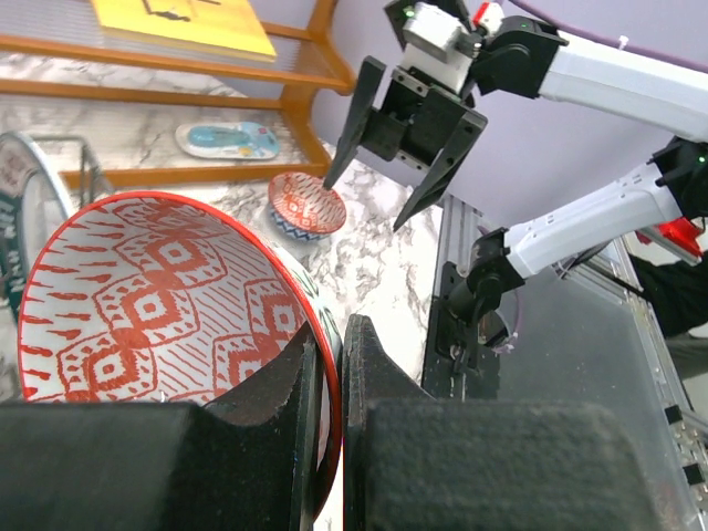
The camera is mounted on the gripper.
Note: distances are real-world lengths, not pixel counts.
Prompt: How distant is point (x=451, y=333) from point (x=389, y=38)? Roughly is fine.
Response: 50 centimeters

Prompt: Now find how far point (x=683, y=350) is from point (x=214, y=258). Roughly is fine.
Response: 189 centimeters

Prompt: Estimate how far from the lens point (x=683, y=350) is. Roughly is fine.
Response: 156 centimeters

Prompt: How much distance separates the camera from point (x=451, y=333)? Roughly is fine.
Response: 66 centimeters

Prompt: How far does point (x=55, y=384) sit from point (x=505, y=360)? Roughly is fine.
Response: 64 centimeters

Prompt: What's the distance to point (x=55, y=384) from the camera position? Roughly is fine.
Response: 15 centimeters

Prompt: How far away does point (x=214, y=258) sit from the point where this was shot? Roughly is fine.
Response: 16 centimeters

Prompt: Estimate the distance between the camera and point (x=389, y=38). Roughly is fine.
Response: 73 centimeters

